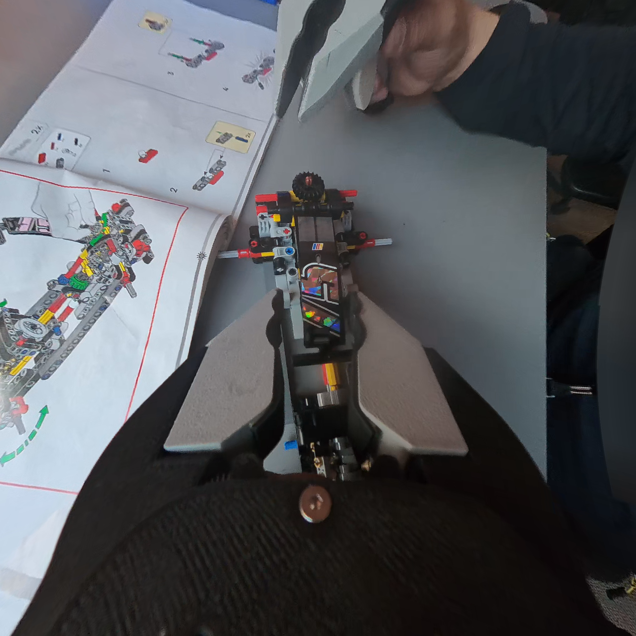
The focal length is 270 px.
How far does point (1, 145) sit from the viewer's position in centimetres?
21.1

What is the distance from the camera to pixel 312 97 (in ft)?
0.504

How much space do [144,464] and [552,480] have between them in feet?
1.143

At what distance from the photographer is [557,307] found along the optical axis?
0.289 m

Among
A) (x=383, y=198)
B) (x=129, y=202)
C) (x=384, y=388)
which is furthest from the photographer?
(x=383, y=198)

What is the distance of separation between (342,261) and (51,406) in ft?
0.653

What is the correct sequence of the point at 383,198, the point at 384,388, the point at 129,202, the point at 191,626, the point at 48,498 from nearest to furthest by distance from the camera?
the point at 191,626 → the point at 384,388 → the point at 48,498 → the point at 129,202 → the point at 383,198

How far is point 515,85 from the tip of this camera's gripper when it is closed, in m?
0.296

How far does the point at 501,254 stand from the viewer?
246mm

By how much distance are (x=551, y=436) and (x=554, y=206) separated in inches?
53.86

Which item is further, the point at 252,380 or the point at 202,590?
the point at 252,380

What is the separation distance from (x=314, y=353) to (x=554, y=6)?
1216 millimetres

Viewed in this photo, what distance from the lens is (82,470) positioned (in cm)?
15.0

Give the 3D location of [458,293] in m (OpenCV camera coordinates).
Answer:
(0.120, -0.021, 0.228)

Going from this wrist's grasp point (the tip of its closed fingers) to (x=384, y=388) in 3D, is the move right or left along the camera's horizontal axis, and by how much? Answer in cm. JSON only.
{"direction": "right", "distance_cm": 2.0}

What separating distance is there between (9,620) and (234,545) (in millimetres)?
195

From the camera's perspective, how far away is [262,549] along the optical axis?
44mm

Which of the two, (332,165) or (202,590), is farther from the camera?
(332,165)

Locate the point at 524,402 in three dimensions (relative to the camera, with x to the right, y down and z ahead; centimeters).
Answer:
(16.0, 6.5, 20.7)

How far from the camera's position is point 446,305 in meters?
0.224

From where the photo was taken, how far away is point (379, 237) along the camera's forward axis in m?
0.234

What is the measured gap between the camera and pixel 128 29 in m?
0.264

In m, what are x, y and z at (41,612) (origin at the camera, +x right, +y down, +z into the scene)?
(-0.043, 0.045, 0.041)

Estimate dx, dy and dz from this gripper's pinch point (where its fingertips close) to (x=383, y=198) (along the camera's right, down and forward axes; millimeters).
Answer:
(61, -96, 95)

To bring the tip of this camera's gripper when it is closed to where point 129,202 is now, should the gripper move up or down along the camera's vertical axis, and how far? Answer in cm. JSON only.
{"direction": "up", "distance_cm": 6.5}

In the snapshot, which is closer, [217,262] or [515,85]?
[217,262]

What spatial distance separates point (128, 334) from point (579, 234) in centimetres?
165.5
